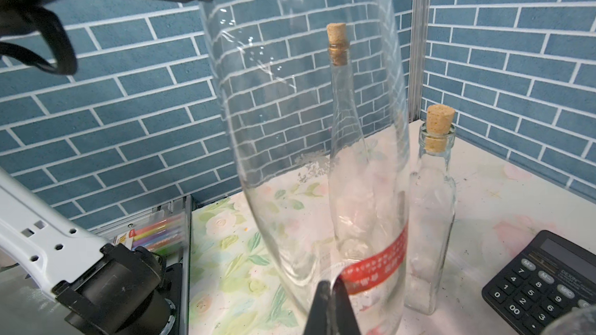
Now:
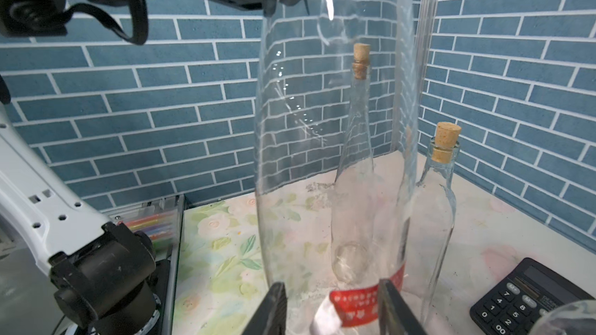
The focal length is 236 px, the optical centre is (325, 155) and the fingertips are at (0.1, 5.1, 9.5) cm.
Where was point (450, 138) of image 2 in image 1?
[442, 124]
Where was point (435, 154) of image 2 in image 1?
[428, 143]
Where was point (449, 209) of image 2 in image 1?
[449, 196]
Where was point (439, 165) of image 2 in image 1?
[433, 154]
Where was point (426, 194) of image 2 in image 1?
[422, 184]
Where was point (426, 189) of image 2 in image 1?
[421, 180]
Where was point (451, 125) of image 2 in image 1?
[443, 108]
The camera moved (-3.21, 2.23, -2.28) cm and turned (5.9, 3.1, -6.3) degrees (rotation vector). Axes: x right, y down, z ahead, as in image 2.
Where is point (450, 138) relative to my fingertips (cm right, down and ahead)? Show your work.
In image 1: (442, 124)
Lens distortion: small
With the camera's turn undone = (442, 124) rotated by (-5.9, -3.1, 6.3) degrees = (427, 161)
Disparity in x = 427 − 450 = -23 px
Pixels from centre = 427 − 325 = 102 px
Depth = (focal length × move right − pixels from centre × move ahead) ÷ disparity = (236 × (-3.21) − 102 × (-2.28)) ÷ (-23) = (-757.56 − (-232.56)) ÷ (-23) = -525 ÷ (-23) = 22.8 cm
Right of the camera = (x − centre x) × depth ÷ focal length = (450 − 325) × 22.8 ÷ 236 = 12.1 cm
Down from the camera = (y − centre y) × depth ÷ focal length = (138 − 155) × 22.8 ÷ 236 = -1.6 cm
Offset = (right, down, depth) − fingertips = (12.1, -1.6, 22.8) − (0.1, 5.1, 9.5) = (12.0, -6.7, 13.3) cm
Is that point where the fingertips would close? no
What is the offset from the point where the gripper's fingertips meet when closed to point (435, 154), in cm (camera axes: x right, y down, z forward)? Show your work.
In image 1: (428, 143)
Lens distortion: small
With the camera's turn undone = (428, 143) rotated by (-5.9, -3.1, 6.3) degrees = (413, 178)
Disparity in y = 178 − 154 = 24 px
Pixels from centre = 178 − 155 = 23 px
Depth = (focal length × move down − pixels from centre × move ahead) ÷ disparity = (236 × 2.23 − 23 × (-2.28)) ÷ 24 = (526.28 − (-52.44)) ÷ 24 = 578.72 ÷ 24 = 24.1 cm
Right of the camera = (x − centre x) × depth ÷ focal length = (435 − 325) × 24.1 ÷ 236 = 11.2 cm
Down from the camera = (y − centre y) × depth ÷ focal length = (154 − 155) × 24.1 ÷ 236 = -0.1 cm
Offset = (right, down, depth) − fingertips = (11.2, -0.1, 24.1) − (0.1, 5.1, 9.5) = (11.1, -5.2, 14.6) cm
Is that point where the fingertips would close? no
